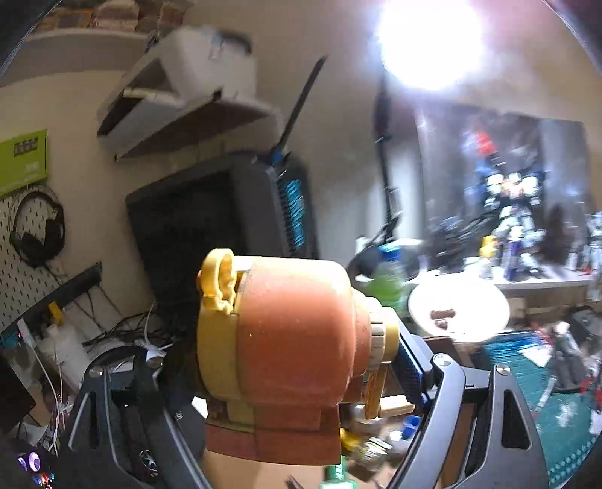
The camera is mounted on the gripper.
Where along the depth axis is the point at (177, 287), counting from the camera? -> 22.0 inches
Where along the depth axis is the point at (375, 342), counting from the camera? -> 3.1 inches
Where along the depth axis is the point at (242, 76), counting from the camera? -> 15.3 inches
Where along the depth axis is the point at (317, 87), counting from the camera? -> 18.4 inches
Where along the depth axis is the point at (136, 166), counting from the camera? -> 22.0 inches
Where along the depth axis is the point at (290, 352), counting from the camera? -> 2.6 inches
